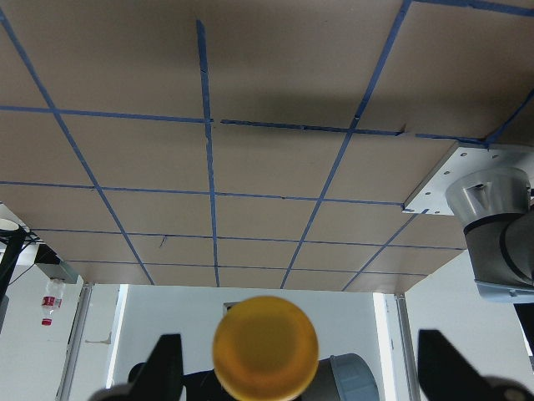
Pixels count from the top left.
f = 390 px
### Is the yellow button at 265,347 located at the right of the gripper, in this picture?
No

